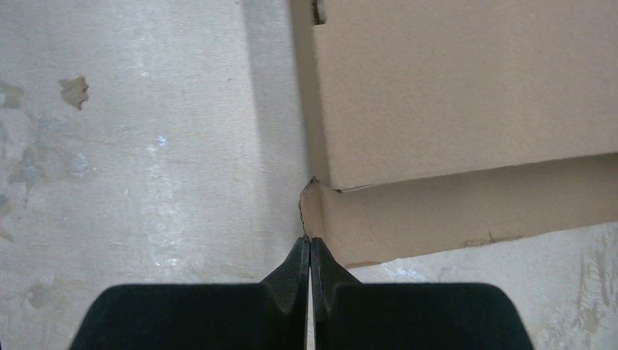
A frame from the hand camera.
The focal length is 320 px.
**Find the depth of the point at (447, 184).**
0.193 metres.

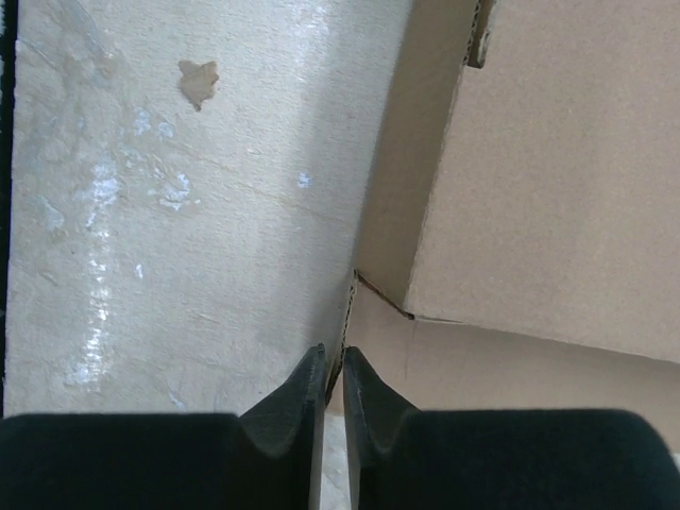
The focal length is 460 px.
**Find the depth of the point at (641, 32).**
0.111 metres.

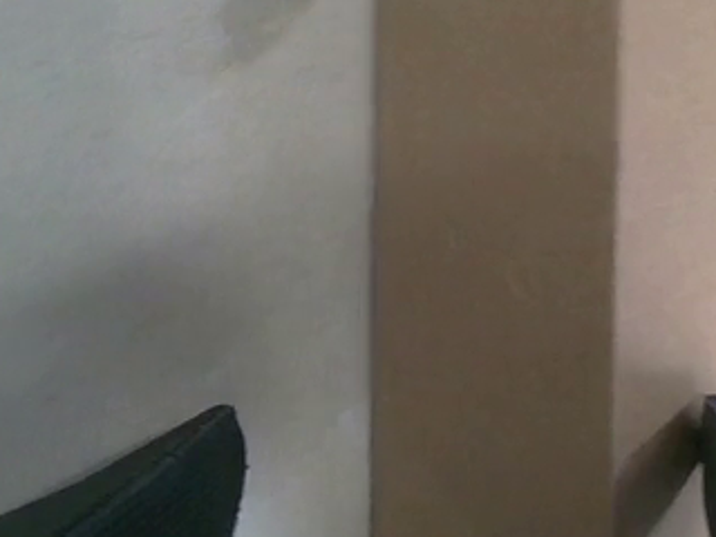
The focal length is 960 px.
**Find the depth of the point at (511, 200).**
0.151 metres.

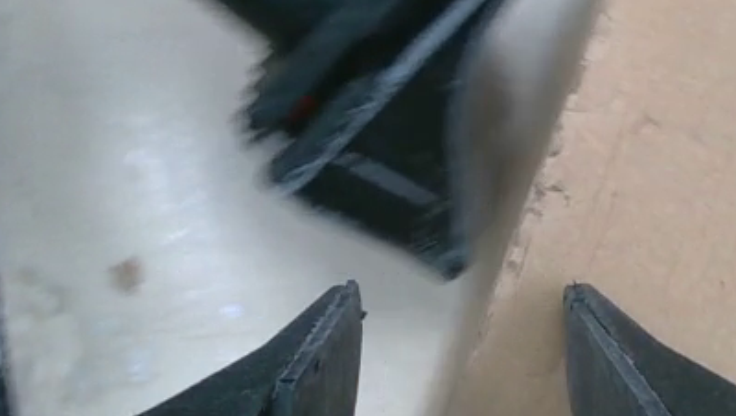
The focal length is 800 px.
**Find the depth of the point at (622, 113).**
0.153 metres.

